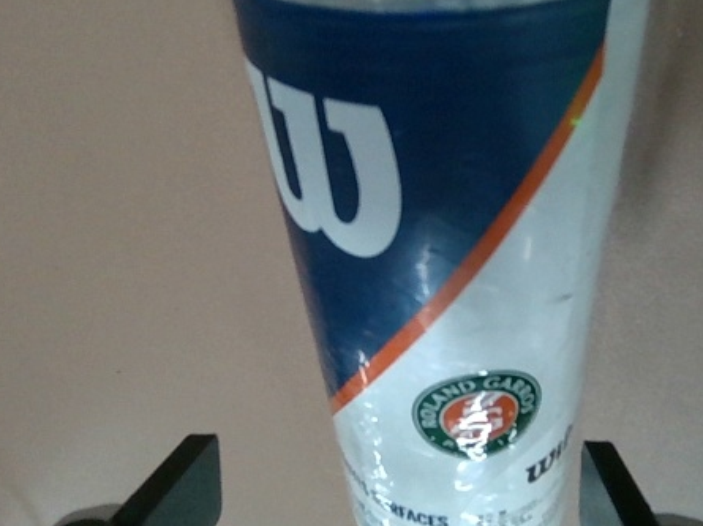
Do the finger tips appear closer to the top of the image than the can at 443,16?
no
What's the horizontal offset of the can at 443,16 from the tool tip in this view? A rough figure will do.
right: 1 cm
